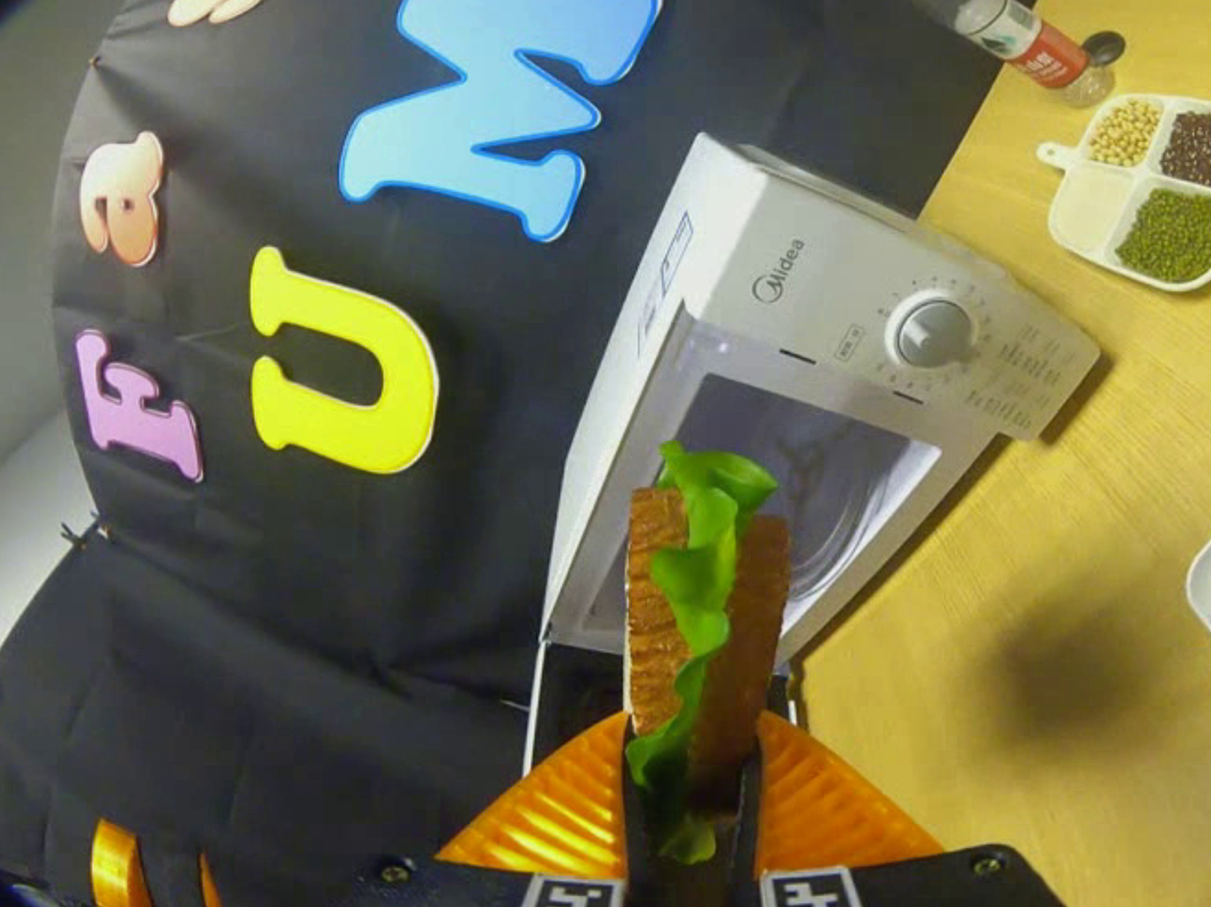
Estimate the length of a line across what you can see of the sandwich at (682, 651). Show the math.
Real span ≈ 2.8 cm
Edge pixels: (626, 648), (773, 658)
Span in pixels = sqrt((773 - 626)^2 + (658 - 648)^2) = 147 px
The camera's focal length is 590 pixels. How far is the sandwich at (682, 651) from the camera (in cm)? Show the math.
Depth = focal length * real span / span in pixels = 590 * 2.8 / 147 = 11.2 cm
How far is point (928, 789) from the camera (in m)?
0.332
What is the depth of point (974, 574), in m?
0.370
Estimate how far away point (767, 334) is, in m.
0.262
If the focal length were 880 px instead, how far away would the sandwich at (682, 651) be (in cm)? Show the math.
Depth = focal length * real span / span in pixels = 880 * 2.8 / 147 = 16.8 cm
